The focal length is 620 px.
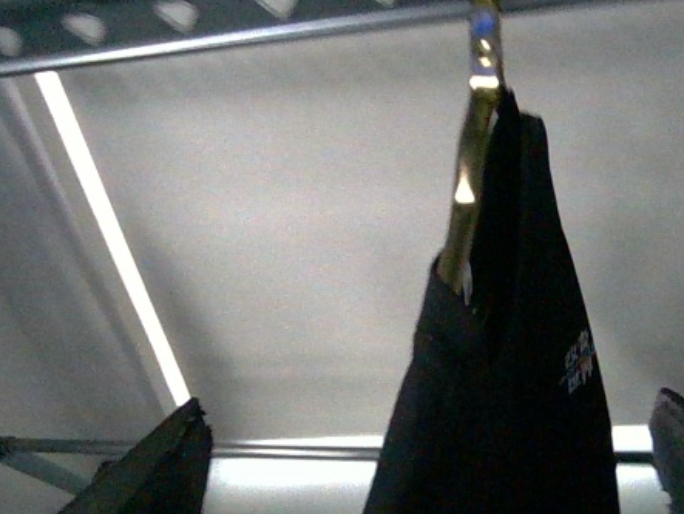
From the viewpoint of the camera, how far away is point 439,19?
0.304m

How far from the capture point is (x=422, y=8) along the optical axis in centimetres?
30.2

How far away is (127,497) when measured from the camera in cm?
7.6

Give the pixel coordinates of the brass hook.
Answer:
(476, 125)

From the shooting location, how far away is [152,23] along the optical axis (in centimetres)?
32.6

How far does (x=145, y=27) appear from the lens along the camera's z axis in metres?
0.327

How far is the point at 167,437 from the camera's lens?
0.285 ft

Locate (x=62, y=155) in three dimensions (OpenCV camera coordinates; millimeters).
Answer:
(-528, -193, 1182)

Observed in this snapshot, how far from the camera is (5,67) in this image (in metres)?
0.357

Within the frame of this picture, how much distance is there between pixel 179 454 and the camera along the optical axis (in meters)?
0.087

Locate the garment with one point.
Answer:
[504,434]

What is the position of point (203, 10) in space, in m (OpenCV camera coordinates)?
(-0.070, -0.125, 0.317)
